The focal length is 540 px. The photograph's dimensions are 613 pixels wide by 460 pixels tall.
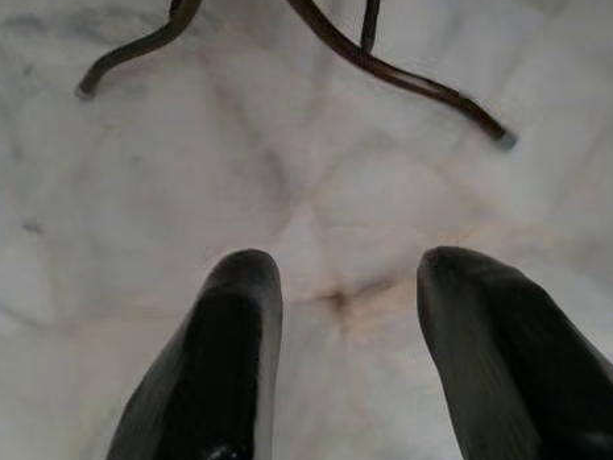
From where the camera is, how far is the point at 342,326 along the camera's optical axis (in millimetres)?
691

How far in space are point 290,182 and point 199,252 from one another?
167 millimetres

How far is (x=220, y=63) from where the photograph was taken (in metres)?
0.858

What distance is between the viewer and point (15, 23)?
0.922 metres

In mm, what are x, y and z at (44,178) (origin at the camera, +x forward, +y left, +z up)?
(829, 417, 82)

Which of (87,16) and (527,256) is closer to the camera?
(527,256)

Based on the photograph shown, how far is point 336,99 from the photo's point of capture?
81.4cm

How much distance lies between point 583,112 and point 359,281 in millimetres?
431

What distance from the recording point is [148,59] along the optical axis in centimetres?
87.2

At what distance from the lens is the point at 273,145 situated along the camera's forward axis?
0.803 m

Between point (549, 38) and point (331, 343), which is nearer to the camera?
point (331, 343)

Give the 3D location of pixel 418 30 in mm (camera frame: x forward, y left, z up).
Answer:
(845, -175, 313)

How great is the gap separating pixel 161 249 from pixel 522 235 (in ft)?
1.659

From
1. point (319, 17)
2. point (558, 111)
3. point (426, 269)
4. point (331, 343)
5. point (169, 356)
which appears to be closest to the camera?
point (169, 356)

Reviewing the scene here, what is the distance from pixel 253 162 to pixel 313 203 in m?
0.117

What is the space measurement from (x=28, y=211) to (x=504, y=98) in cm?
75.0

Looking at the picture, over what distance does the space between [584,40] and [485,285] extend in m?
0.908

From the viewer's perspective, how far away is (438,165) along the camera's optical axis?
2.489 feet

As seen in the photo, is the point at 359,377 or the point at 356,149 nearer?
the point at 359,377

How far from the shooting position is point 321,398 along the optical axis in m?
0.666

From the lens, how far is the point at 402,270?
0.704 m

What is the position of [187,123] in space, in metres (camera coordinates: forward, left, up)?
(0.834, 0.188, 0.168)

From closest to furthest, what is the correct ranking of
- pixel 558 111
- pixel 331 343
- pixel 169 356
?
pixel 169 356
pixel 331 343
pixel 558 111
